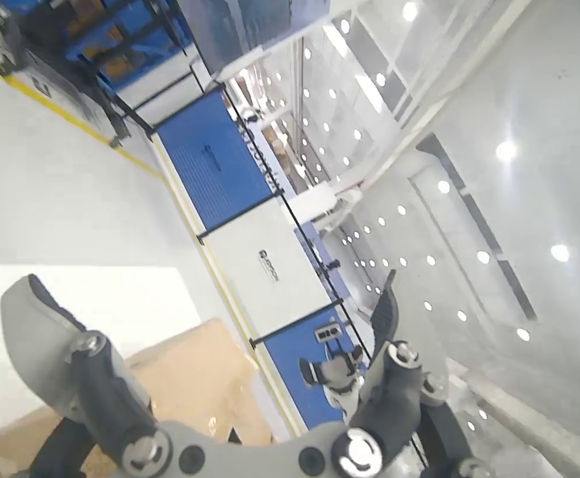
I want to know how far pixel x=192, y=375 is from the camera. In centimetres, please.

30.3

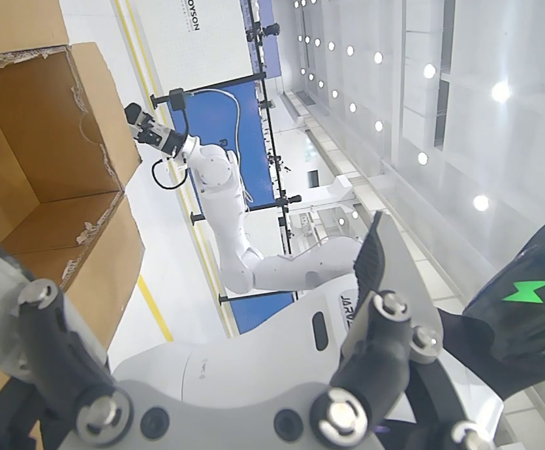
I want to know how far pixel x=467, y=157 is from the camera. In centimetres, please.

532.0

